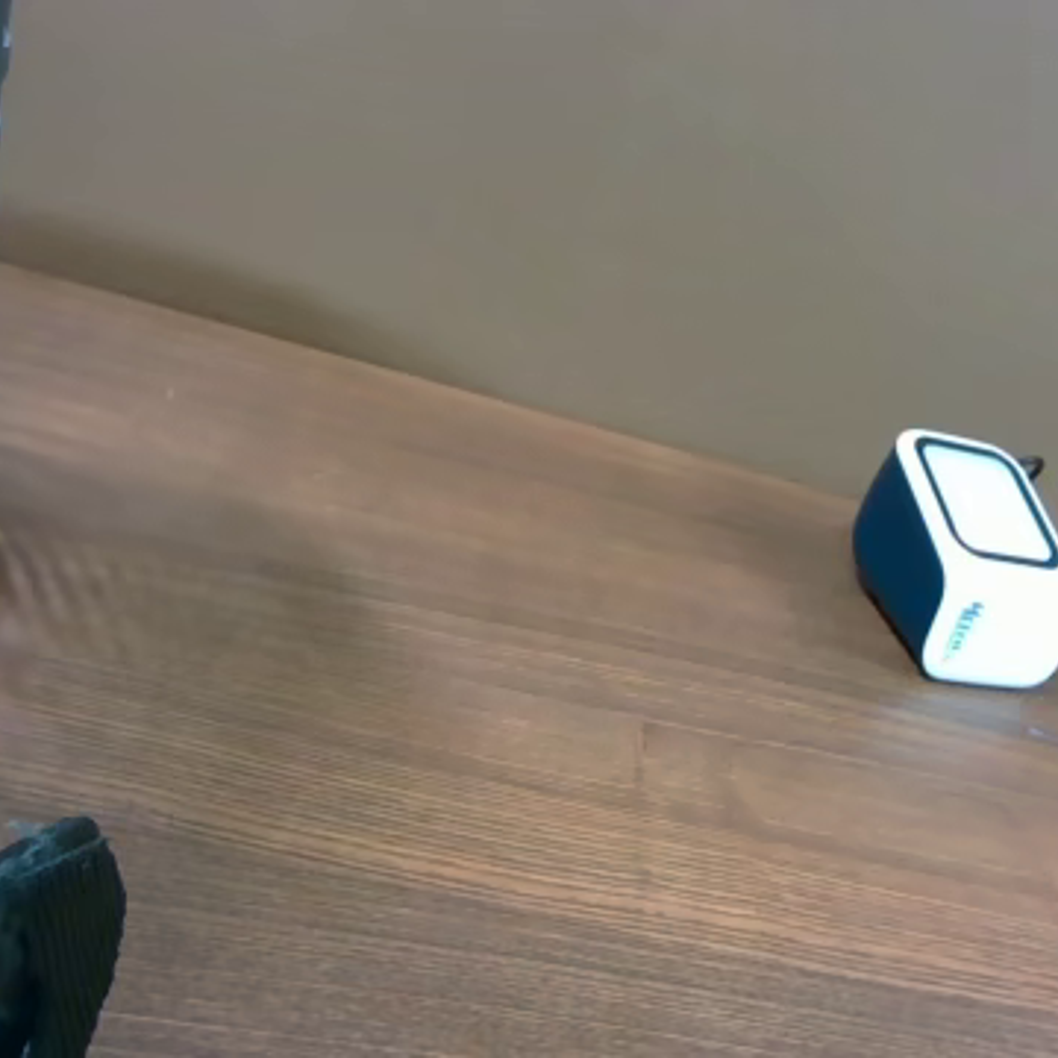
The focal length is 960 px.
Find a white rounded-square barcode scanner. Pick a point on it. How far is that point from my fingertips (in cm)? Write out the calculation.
Where the fingertips would meet: pixel (592, 869), depth: about 9.5 cm
White rounded-square barcode scanner: pixel (965, 568), depth: about 46.9 cm
Ahead = object depth - fingertip depth = 46.9 - 9.5 = 37.4 cm
Right of the fingertips: about 18.0 cm
Down from the fingertips: about -1.6 cm
Straight-line distance = sqrt(ahead^2 + right^2 + down^2) = sqrt(37.4^2 + 18.0^2 + (-1.6)^2) = 41.5 cm
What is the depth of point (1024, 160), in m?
0.546
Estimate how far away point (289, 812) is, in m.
0.301
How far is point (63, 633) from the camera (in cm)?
33.6
